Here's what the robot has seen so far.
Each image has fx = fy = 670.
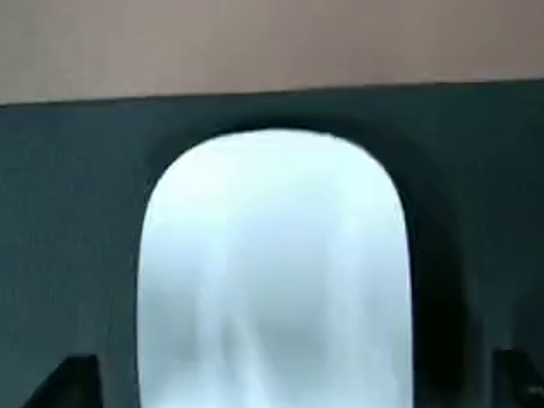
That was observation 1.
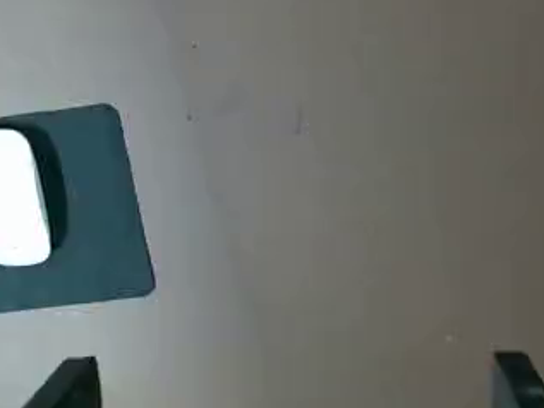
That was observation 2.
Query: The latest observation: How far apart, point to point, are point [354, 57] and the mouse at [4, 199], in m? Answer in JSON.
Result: {"estimate_m": 0.294}
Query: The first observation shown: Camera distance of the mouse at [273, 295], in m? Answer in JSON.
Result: {"estimate_m": 0.144}
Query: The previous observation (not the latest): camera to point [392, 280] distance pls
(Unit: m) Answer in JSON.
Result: {"estimate_m": 0.139}
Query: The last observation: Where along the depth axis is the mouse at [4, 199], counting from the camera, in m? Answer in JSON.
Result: {"estimate_m": 0.542}
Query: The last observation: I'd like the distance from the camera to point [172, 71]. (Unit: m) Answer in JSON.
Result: {"estimate_m": 0.515}
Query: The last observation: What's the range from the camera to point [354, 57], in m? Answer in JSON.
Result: {"estimate_m": 0.495}
